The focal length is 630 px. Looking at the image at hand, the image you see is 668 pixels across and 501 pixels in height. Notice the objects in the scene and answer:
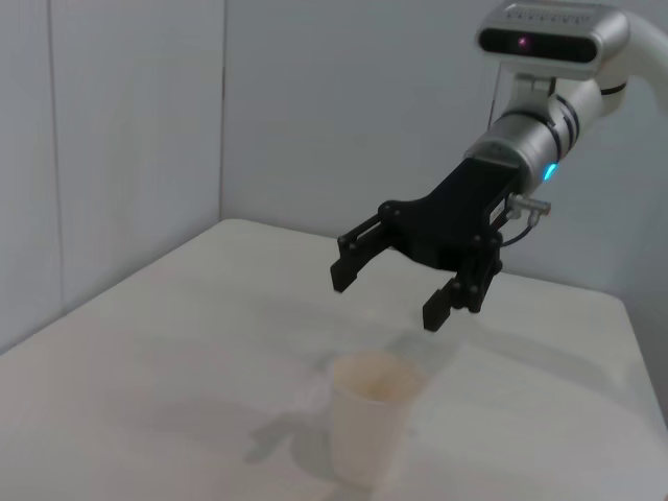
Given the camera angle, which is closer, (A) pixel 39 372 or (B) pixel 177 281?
(A) pixel 39 372

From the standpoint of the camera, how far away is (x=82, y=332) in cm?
64.0

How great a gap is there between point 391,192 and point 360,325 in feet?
0.955

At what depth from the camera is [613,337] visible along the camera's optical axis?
2.553ft

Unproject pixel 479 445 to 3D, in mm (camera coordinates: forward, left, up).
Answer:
(544, -130, -164)

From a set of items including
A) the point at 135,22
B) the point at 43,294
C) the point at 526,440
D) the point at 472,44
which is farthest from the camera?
the point at 472,44

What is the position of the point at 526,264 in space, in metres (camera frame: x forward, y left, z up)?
(0.931, -0.291, -0.017)

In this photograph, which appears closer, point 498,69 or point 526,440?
point 526,440

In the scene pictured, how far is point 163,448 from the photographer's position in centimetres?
49.3

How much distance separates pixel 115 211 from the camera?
0.736 metres

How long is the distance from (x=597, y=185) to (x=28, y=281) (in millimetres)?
714

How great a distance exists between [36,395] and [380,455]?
292mm

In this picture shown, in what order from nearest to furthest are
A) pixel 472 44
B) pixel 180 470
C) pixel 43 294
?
pixel 180 470 < pixel 43 294 < pixel 472 44

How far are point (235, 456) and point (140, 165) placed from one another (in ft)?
1.354

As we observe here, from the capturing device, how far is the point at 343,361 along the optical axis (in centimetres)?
48.7

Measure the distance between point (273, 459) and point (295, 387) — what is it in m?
0.103

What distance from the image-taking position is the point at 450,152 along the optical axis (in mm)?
909

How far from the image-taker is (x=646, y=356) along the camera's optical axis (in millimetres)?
924

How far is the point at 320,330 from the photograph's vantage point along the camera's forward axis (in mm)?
702

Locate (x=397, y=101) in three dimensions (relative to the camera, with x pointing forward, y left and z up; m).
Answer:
(0.908, -0.100, 0.216)

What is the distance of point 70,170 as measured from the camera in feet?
2.109

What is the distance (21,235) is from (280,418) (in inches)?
11.47

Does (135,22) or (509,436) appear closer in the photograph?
(509,436)
